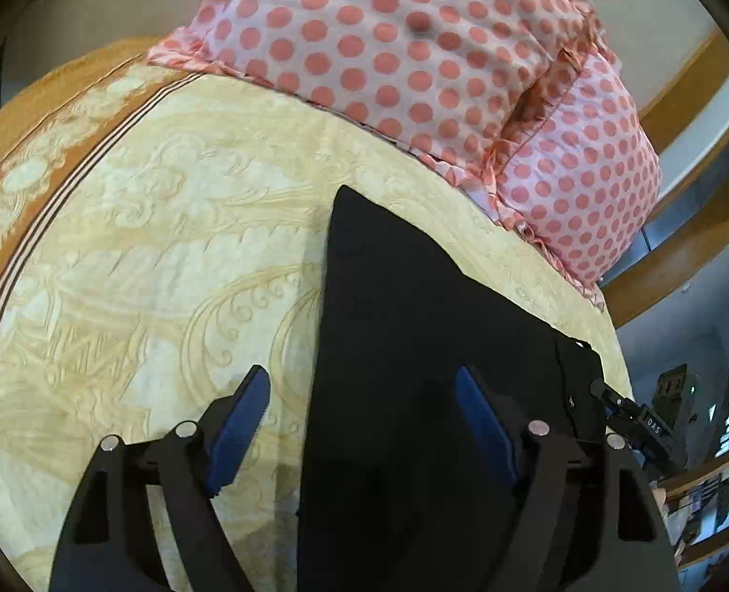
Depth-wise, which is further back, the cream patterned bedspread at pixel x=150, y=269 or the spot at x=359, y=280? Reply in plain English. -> The spot at x=359, y=280 is further away.
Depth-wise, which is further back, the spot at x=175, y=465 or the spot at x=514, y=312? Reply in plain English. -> The spot at x=514, y=312 is further away.
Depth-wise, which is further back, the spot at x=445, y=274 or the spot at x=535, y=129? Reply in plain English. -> The spot at x=535, y=129 is further away.
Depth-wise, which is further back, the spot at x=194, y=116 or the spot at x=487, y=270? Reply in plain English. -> The spot at x=487, y=270 is further away.
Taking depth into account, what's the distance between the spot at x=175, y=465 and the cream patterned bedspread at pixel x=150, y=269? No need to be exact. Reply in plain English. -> Straight line: 4in.
